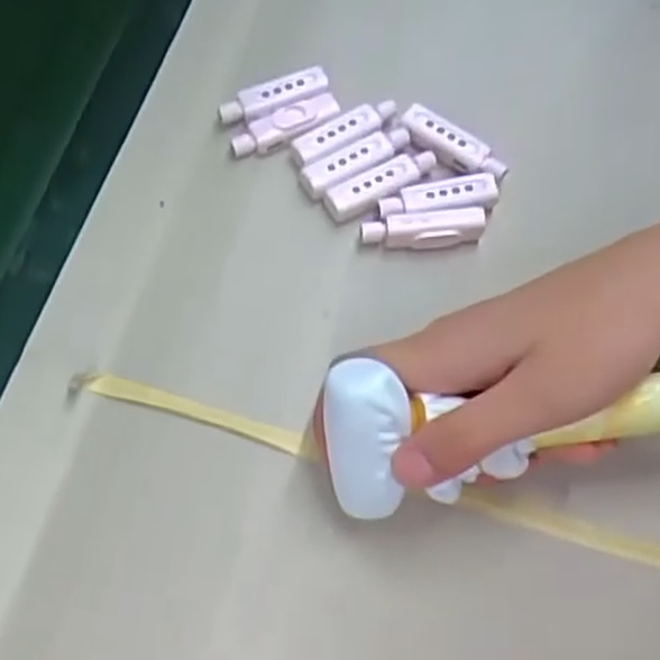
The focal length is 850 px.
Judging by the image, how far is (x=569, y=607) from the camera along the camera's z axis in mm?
349

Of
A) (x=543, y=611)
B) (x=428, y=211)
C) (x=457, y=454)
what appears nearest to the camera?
(x=457, y=454)

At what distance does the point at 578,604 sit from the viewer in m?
0.349

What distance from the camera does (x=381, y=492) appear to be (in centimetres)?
32.2

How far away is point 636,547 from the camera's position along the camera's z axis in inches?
13.85

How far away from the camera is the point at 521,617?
0.349 metres

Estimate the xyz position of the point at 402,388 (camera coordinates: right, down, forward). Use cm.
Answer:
(2.6, 2.1, 30.8)

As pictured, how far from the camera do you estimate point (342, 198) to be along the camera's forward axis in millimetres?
398

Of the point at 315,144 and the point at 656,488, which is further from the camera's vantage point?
the point at 315,144

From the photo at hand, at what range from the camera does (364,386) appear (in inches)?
11.88

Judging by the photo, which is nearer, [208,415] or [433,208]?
[208,415]

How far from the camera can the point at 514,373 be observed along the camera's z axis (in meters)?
0.301

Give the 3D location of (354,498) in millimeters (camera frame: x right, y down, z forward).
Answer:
(9, 65, 327)

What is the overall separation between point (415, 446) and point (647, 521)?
0.114 m

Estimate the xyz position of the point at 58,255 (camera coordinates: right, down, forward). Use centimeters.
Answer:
(-12.8, -3.5, 38.9)

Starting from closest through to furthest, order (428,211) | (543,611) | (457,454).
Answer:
(457,454) < (543,611) < (428,211)

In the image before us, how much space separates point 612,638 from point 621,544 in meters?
0.037

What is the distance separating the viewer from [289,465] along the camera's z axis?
35.6 cm

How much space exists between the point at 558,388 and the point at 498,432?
0.083 feet

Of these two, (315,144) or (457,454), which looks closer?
(457,454)

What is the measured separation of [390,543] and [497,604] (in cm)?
4.9

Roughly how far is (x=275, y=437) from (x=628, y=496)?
0.482 ft

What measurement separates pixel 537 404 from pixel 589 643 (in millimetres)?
115
